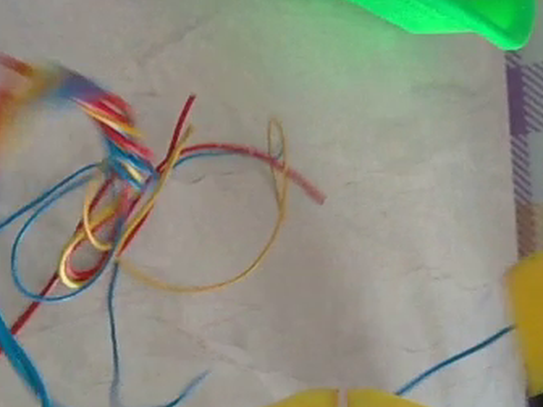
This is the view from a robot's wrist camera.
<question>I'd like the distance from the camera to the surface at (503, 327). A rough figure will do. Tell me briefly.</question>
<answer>About 64 centimeters from the camera.</answer>
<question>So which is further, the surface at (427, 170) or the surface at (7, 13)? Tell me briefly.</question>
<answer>The surface at (427, 170) sits farther back.</answer>
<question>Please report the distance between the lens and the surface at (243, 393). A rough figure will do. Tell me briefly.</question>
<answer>Around 38 centimeters.</answer>
